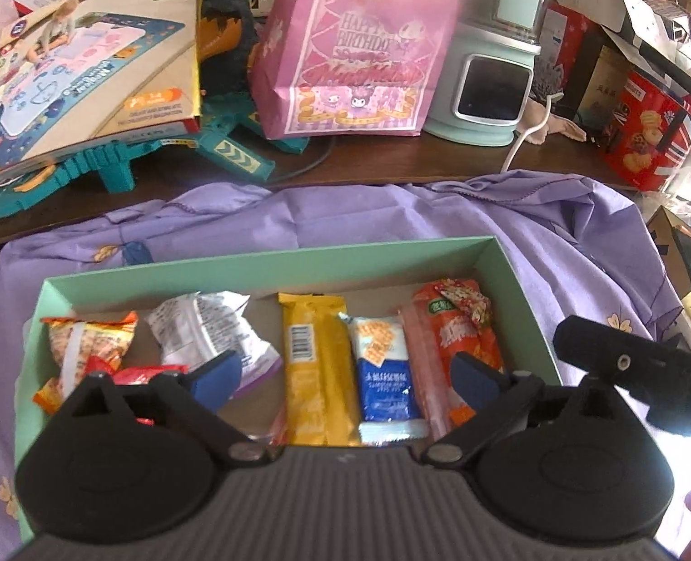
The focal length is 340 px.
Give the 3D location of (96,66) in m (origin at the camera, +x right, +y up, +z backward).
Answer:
(-0.261, 0.221, -0.225)

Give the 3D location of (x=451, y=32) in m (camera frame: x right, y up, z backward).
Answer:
(0.125, 0.289, -0.303)

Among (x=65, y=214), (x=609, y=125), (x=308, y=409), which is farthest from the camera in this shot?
(x=609, y=125)

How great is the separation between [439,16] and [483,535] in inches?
15.79

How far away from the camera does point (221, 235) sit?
28.9 centimetres

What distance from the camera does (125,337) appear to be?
20.5 centimetres

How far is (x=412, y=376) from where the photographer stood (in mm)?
231

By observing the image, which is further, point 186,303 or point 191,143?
point 191,143

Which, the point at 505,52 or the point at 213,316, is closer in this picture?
the point at 213,316

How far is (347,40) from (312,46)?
0.114ft

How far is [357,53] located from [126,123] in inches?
9.33

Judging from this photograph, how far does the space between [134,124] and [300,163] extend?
7.49 inches

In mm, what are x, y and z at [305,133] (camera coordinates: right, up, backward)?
(-44, 163, -349)

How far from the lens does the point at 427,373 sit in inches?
9.04

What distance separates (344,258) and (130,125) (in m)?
0.246

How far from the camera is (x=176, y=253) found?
0.277 metres

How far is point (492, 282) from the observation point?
267mm

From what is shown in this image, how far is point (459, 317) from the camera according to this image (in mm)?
261

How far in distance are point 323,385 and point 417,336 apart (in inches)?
3.24

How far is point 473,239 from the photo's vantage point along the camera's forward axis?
0.255 meters

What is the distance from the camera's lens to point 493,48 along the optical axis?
12.39 inches

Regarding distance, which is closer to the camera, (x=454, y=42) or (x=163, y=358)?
(x=163, y=358)

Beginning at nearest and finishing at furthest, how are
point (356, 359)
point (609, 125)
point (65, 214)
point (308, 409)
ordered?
point (308, 409)
point (356, 359)
point (65, 214)
point (609, 125)
